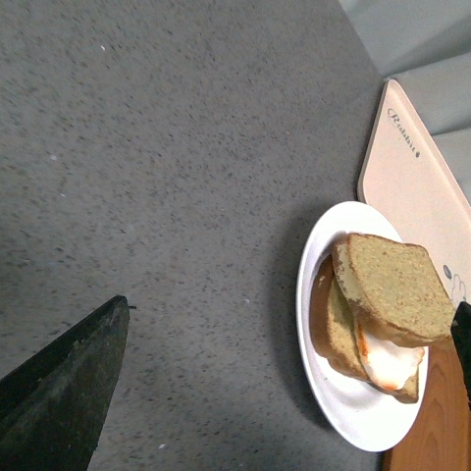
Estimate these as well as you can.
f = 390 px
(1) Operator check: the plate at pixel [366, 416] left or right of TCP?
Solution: right
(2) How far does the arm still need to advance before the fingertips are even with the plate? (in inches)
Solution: 5.4 inches in the pointing direction.
